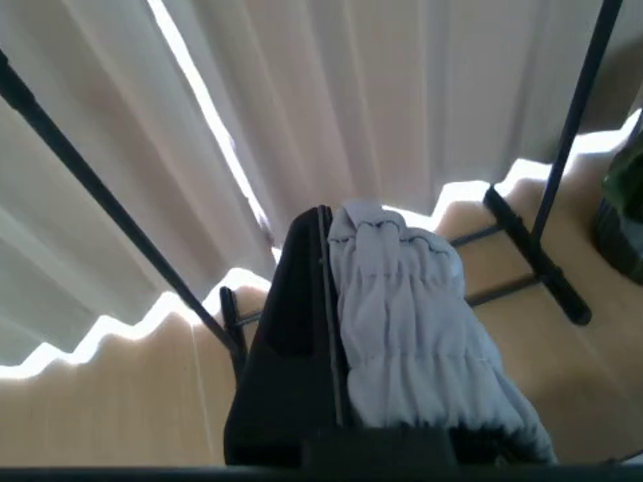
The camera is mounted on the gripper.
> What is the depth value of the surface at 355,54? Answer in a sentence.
Looking through the camera, the surface at 355,54 is about 77.6 cm away.
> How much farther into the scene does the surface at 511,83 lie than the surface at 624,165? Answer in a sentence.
The extra depth of the surface at 511,83 over the surface at 624,165 is 25.6 cm.
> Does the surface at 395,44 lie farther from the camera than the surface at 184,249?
Nope.
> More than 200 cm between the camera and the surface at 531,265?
Nope.
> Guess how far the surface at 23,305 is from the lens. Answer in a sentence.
The surface at 23,305 has a depth from the camera of 96.2 cm.
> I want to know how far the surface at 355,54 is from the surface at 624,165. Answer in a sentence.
Going straight from the surface at 355,54 to the surface at 624,165 covers 45.7 cm.
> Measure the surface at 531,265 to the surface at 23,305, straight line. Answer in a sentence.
As the crow flies, the surface at 531,265 to the surface at 23,305 is 116.2 cm.
